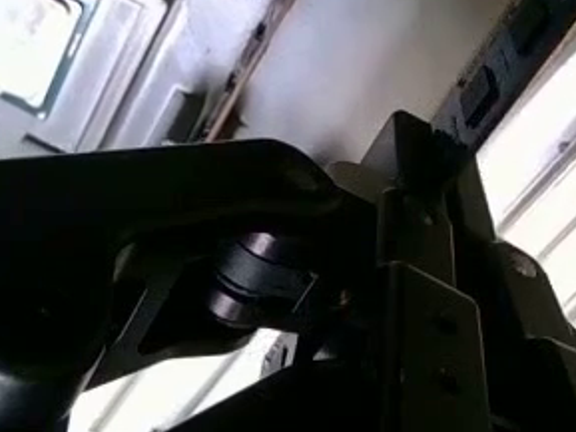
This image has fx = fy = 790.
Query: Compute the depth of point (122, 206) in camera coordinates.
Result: ~9.5 centimeters
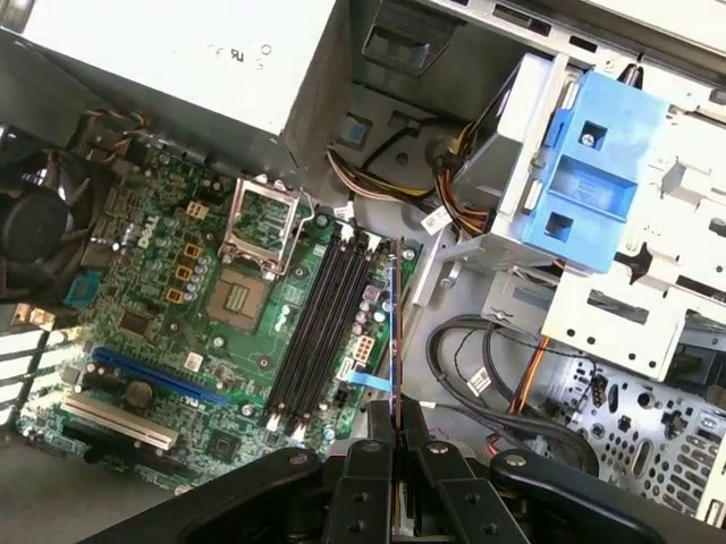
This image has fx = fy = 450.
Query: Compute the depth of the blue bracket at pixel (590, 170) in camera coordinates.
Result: ~19.7 centimeters
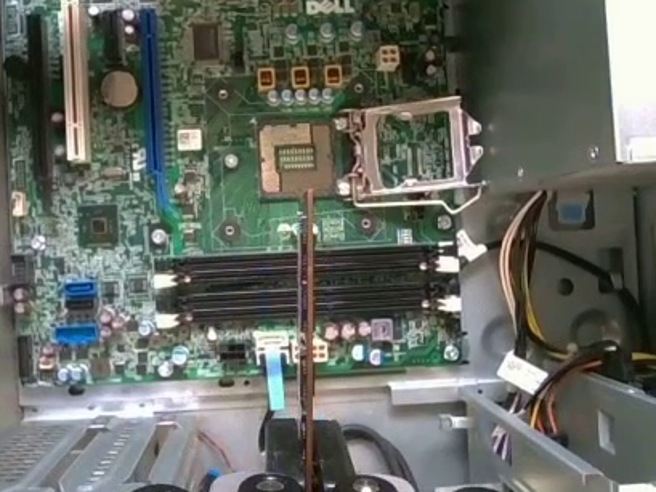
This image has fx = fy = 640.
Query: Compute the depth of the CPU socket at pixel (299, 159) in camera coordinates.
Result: ~34.7 centimeters
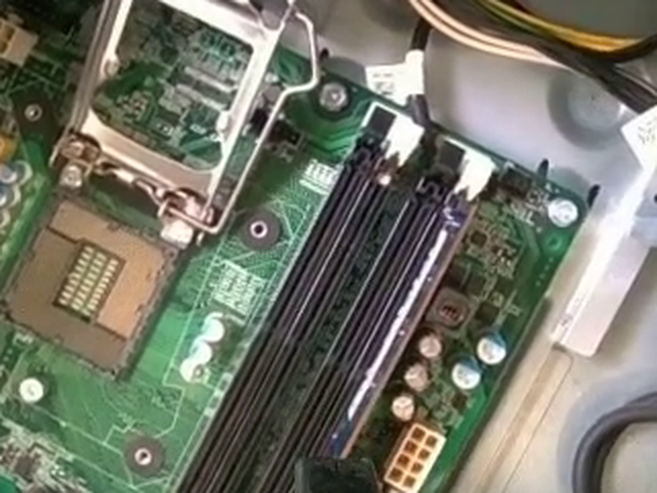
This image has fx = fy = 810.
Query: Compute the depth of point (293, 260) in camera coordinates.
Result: ~22.7 centimeters
